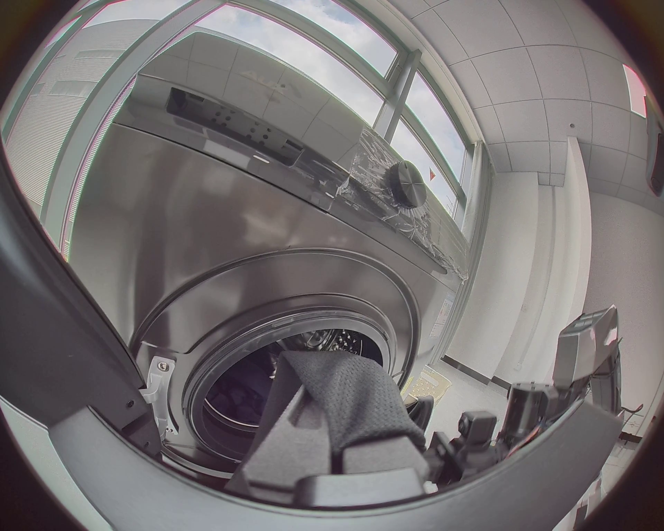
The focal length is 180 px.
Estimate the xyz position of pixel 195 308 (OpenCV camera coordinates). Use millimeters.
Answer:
(-115, 37, 128)

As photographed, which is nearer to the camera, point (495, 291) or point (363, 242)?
point (363, 242)

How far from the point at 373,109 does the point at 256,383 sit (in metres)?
1.662

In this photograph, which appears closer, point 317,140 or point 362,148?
point 317,140

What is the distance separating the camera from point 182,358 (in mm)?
127

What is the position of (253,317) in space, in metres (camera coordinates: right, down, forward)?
(-0.073, 0.049, 0.156)

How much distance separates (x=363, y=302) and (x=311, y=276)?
0.283 ft

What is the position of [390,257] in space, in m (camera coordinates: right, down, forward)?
(0.072, -0.010, 0.215)

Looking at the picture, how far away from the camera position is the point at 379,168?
17.8 cm

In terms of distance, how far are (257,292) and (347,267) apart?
3.83 inches

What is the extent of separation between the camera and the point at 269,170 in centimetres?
12.8

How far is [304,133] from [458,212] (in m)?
2.346

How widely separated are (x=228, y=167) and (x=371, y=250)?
0.519ft

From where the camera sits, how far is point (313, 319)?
18.4cm

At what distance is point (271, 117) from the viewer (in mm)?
110

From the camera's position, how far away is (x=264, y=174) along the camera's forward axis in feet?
0.415

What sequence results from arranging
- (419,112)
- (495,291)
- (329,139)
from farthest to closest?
(495,291), (419,112), (329,139)

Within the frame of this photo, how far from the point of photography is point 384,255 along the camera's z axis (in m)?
0.208

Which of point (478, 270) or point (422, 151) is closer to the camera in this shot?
point (422, 151)

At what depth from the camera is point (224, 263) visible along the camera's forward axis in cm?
13.0

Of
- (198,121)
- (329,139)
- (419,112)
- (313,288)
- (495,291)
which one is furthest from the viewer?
(495,291)

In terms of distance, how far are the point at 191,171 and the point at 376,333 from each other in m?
0.271

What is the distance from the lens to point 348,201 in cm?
16.6
